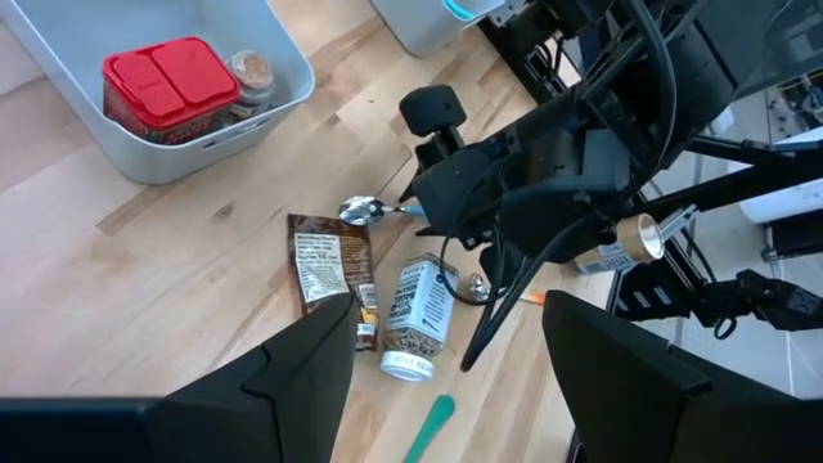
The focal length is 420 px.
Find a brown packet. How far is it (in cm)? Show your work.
Location: (329, 245)
Endpoints: (296, 285), (373, 280)
Apparent span = sqrt((373 - 296)^2 + (285 - 280)^2) = 77 px
Real span: about 6.9 cm
Depth = focal length * real span / apparent span = 420 * 6.9 / 77 = 37.6 cm
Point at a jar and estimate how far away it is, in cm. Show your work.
Location: (418, 322)
Endpoints: (404, 380), (435, 256)
Apparent span = sqrt((435 - 404)^2 + (380 - 256)^2) = 128 px
Real span: about 11.1 cm
Depth = focal length * real span / apparent span = 420 * 11.1 / 128 = 36.4 cm
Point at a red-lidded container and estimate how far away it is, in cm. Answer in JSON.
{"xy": [172, 88], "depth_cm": 24.4}
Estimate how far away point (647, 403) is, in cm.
6.7
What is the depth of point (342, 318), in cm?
8.9
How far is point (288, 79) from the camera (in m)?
0.322
